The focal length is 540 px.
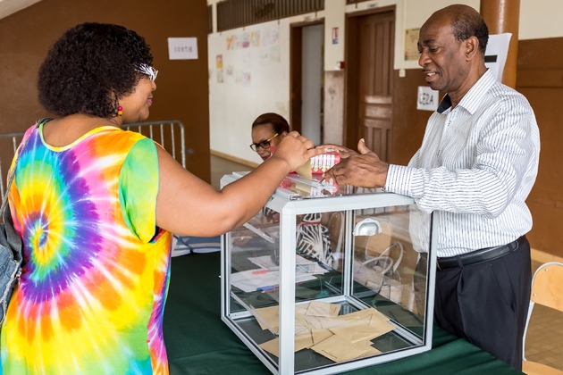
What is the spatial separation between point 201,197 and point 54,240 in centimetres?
30

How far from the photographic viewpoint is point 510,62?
95.0 inches

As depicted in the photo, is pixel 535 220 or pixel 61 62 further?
pixel 535 220

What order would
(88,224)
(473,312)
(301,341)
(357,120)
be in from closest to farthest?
1. (88,224)
2. (301,341)
3. (473,312)
4. (357,120)

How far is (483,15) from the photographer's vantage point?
2.36m

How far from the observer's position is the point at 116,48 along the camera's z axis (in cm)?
101

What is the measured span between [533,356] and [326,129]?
4.68 metres

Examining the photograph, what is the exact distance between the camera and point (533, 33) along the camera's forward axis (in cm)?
420

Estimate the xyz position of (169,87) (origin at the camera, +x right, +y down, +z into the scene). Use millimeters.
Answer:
(-1031, -916, 4977)

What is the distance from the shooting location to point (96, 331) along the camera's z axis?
100 centimetres

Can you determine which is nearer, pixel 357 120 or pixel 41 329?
pixel 41 329

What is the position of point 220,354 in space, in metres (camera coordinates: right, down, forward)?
(-0.15, 0.42, 1.36)

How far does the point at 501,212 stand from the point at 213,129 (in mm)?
9624

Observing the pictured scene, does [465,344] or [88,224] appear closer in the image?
[88,224]

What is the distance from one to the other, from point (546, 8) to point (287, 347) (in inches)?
154

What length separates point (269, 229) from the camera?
1.29 meters

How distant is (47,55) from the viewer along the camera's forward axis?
3.46 feet

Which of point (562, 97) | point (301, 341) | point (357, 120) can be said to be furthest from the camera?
point (357, 120)

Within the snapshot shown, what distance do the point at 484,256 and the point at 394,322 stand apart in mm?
380

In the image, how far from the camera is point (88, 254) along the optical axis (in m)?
0.97

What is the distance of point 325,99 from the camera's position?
7.08m

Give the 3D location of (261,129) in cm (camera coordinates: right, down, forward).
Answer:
(-11, -30, 286)

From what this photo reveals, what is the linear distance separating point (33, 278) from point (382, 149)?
5670 mm
